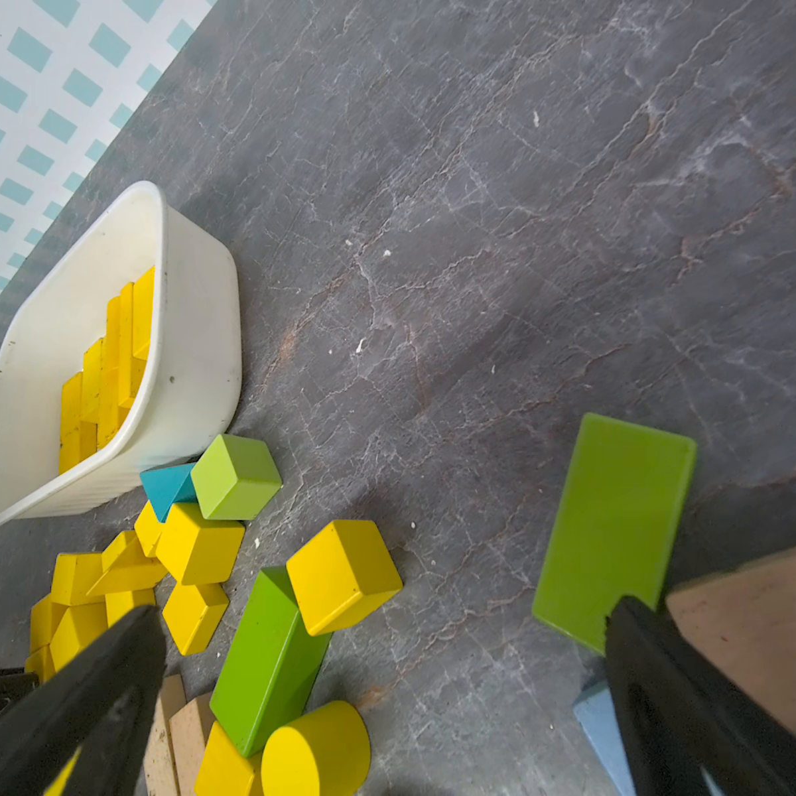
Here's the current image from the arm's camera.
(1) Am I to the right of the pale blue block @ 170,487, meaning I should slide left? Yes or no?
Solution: Yes.
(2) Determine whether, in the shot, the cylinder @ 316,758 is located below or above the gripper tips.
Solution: Below.
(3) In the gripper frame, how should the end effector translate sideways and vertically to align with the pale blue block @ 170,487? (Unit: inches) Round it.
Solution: Left 5 in; down 3 in.
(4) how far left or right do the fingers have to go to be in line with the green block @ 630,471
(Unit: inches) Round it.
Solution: Right 3 in.
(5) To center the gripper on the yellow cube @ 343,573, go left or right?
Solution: Left.
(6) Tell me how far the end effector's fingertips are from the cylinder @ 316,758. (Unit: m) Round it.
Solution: Roughly 0.10 m.
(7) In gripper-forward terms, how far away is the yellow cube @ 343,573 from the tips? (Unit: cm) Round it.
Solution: Roughly 6 cm.
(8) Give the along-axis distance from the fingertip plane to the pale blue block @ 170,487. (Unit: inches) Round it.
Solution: Roughly 5 in.
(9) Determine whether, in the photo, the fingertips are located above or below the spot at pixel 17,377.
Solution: Below.
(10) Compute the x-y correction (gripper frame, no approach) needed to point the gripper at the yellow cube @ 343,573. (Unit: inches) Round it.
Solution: Left 1 in; down 2 in.
